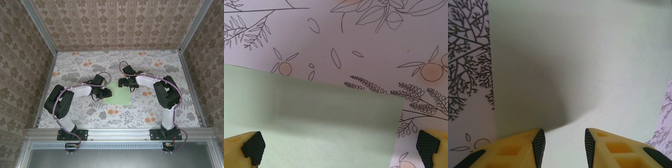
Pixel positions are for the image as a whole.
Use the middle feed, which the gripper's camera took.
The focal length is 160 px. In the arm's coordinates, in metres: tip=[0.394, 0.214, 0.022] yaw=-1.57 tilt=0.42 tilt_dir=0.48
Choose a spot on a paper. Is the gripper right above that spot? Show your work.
Paper: pixel (321, 134)
Spot straight below the gripper: (343, 132)
Error right in the image ≈ -0.015 m
Error up in the image ≈ -0.003 m
Image right, in the arm's axes = (cos(yaw), sin(yaw)) = (cos(-1.57), sin(-1.57)) = (0.001, -1.000)
Image up, in the arm's axes = (-sin(yaw), cos(yaw)) = (1.000, 0.001)
Move = error right × image right + error up × image up = -0.015 × (0.001, -1.000) + (-0.003) × (1.000, 0.001) = (-0.003, 0.015) m
Goal = tip + move = (0.394, 0.214) + (-0.003, 0.015) = (0.391, 0.229) m
Distance to move = √((-0.003)² + 0.015²) = 0.015 m
Lined up (within 0.02 m)? 0.015 < 0.02, so yes
